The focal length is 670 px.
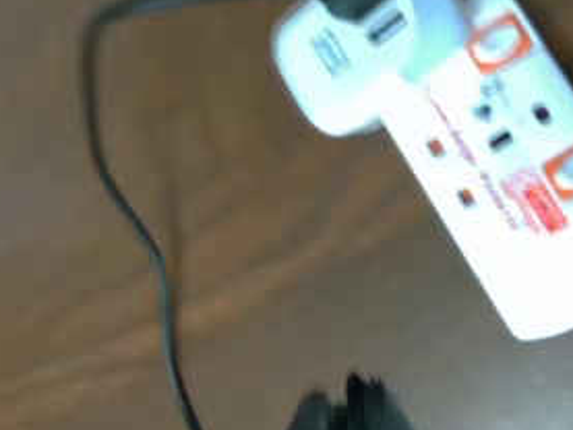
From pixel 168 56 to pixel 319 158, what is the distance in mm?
97

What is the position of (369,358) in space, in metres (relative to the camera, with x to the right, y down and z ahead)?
(0.038, 0.065, 0.306)

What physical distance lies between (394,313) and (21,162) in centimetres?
23.9

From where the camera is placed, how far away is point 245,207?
12.90 inches

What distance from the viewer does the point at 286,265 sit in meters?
0.321

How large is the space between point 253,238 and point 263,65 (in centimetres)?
8.3

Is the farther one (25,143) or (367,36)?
(25,143)

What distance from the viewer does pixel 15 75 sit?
0.393 metres

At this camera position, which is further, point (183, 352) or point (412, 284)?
point (183, 352)

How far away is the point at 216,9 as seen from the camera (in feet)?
1.051

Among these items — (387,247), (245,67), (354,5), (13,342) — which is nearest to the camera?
(354,5)

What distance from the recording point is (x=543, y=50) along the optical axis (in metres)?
0.235

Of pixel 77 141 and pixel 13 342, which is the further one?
pixel 13 342

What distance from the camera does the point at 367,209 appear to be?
296 mm

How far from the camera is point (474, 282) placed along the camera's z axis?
27.7 centimetres

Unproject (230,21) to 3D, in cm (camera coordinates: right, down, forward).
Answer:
(-2.6, -9.2, 31.7)

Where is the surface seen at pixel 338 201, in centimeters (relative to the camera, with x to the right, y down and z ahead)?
(2.4, -0.6, 30.3)

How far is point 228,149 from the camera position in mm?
328

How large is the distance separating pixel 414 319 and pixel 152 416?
16.8 cm

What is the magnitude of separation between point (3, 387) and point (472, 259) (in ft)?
1.062

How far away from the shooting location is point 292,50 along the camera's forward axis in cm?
24.2

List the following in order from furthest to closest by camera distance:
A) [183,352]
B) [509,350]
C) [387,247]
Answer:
[183,352], [387,247], [509,350]

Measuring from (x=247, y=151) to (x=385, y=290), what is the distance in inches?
3.66
